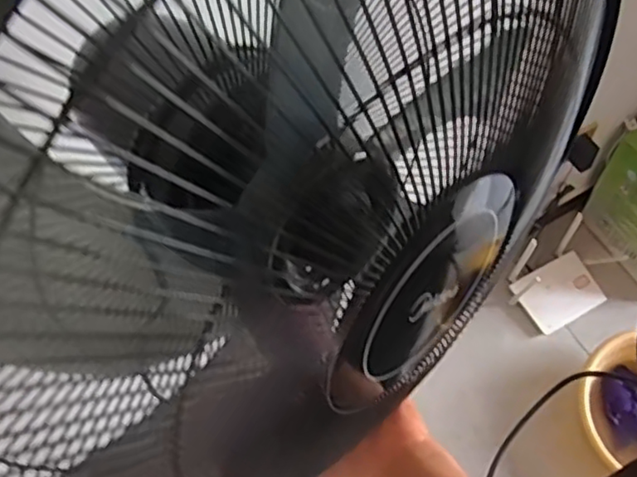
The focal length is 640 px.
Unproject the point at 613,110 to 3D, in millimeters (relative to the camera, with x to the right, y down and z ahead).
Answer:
(605, -262, 1245)

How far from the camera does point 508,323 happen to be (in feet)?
4.413

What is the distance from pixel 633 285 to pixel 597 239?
0.136 meters

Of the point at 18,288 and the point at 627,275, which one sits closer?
the point at 18,288

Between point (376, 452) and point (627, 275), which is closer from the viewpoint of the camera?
point (376, 452)

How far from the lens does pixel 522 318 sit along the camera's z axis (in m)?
1.340

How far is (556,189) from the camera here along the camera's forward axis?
1302mm

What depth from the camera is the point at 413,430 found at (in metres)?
0.442

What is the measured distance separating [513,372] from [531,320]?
0.418 feet

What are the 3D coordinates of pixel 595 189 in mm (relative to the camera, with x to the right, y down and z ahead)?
(617, -109, 1361)

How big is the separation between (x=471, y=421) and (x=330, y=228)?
3.460 feet

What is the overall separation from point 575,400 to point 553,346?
115 mm

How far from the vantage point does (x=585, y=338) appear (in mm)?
1314

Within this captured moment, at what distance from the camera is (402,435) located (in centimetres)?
44.0

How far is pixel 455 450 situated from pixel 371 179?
1.073 metres

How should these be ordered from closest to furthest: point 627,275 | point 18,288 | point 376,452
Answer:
point 18,288, point 376,452, point 627,275

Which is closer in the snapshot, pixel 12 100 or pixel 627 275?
pixel 12 100

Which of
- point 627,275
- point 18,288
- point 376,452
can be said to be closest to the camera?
point 18,288

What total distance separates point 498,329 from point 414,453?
963mm

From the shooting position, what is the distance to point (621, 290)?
1379 mm

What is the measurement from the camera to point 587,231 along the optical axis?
4.737ft

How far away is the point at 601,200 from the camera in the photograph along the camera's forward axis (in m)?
1.365

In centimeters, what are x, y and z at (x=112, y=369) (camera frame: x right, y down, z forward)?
(-9.2, 5.9, 29.9)
